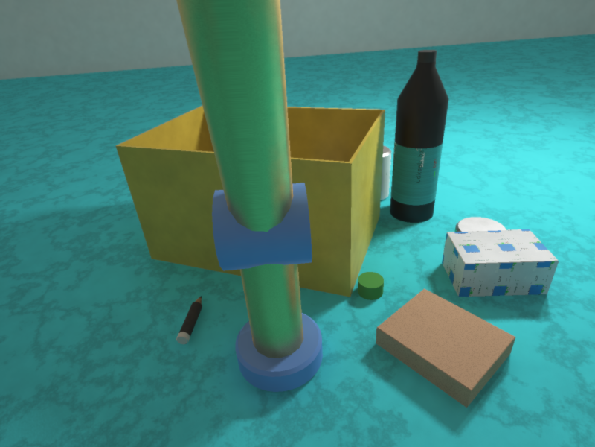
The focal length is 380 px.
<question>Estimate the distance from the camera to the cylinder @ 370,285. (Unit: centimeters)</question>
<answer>Somewhere near 57.4 centimetres.</answer>
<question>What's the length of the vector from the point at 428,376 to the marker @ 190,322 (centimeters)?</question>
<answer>The distance is about 32.4 centimetres.</answer>
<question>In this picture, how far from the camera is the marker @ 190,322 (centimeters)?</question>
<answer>Around 54.4 centimetres.</answer>
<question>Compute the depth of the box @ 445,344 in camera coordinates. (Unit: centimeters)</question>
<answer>It's 46.2 centimetres away.</answer>
